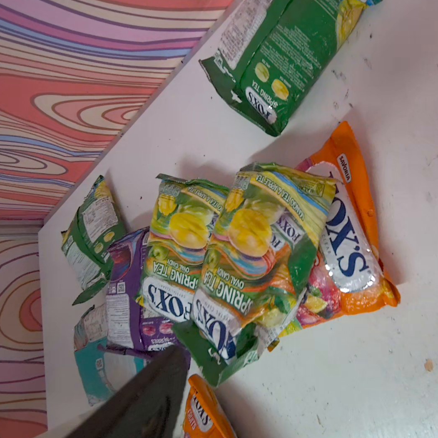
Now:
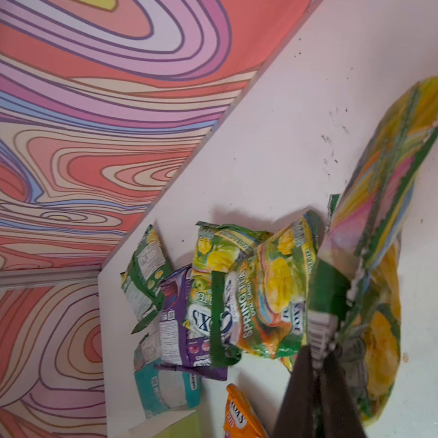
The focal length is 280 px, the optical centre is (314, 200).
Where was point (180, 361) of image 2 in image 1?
[130, 343]
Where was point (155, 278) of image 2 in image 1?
[103, 241]
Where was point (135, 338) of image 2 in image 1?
[77, 310]
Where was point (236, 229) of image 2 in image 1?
[209, 186]
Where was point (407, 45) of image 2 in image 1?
out of view
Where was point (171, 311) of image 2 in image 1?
[121, 283]
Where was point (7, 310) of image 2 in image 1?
out of view
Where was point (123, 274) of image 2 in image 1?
[65, 234]
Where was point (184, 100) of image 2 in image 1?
[147, 14]
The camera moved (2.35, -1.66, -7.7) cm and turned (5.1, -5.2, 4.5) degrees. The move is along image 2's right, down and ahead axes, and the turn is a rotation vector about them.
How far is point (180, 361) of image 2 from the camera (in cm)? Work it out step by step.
Match in image 1: (130, 343)
Lens distortion: small, but non-square pixels can throw off triangulation
Depth: about 41.6 cm
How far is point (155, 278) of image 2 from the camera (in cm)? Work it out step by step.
Match in image 1: (103, 241)
Lens distortion: small, but non-square pixels can throw off triangulation
Depth: about 52.1 cm
